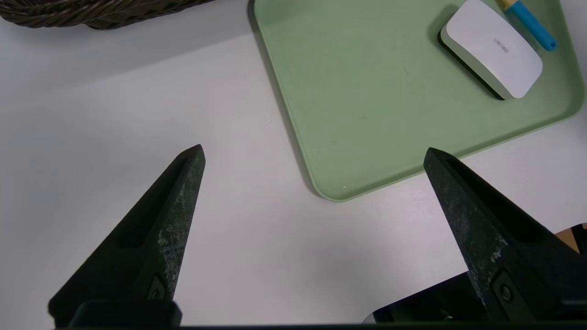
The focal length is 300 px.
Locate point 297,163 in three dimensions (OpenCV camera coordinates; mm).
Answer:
(5, -4, 352)

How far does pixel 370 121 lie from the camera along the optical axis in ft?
1.185

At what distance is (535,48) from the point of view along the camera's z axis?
38.6cm

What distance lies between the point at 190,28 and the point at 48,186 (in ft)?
0.776

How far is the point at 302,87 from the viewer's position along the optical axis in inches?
13.90

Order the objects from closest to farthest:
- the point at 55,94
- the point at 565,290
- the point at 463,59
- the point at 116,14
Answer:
the point at 565,290
the point at 116,14
the point at 55,94
the point at 463,59

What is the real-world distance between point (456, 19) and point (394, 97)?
114 mm

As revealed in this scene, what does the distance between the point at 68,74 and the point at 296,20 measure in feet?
0.873

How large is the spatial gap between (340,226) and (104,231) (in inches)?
10.63

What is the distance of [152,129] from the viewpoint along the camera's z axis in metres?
0.335

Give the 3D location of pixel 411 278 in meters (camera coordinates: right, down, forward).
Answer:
(0.147, 0.140, 0.366)

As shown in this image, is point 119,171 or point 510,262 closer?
point 510,262

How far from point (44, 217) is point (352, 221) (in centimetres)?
34.8

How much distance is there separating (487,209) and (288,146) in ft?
0.902

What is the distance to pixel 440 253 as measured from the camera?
1.216ft

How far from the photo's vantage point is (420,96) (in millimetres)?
368

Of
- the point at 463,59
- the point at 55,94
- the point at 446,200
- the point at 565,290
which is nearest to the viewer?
the point at 565,290

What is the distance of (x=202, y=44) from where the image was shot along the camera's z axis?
0.342m

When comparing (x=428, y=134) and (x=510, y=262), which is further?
(x=428, y=134)

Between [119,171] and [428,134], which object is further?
[428,134]

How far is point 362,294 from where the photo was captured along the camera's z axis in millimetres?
359

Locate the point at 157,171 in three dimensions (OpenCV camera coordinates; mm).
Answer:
(-153, 5, 335)

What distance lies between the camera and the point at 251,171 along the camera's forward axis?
34.6 cm
